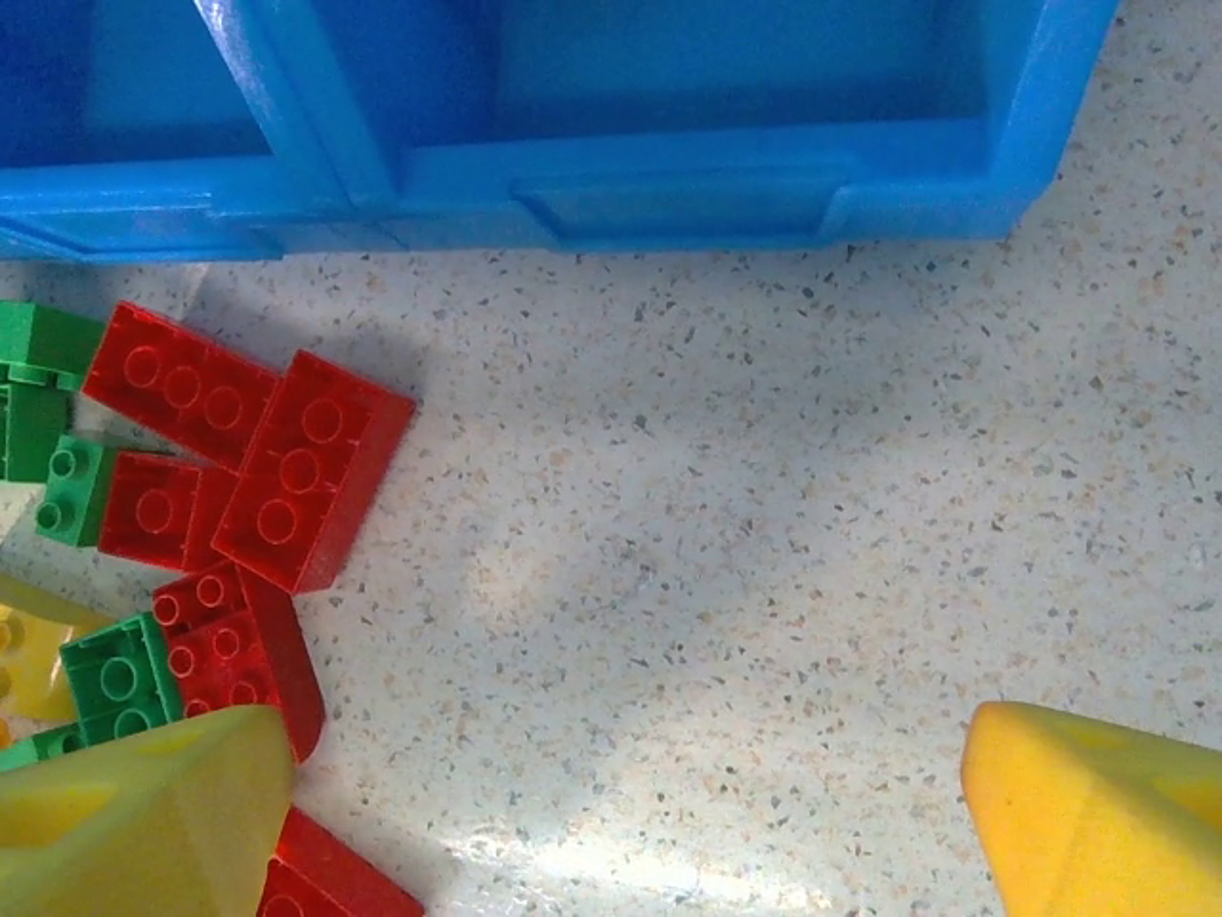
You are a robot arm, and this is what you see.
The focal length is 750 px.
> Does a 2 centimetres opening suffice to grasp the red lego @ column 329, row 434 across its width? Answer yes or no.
No
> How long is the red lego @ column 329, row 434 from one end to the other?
Approx. 6.3 centimetres
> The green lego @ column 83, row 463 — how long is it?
Approx. 3.0 centimetres
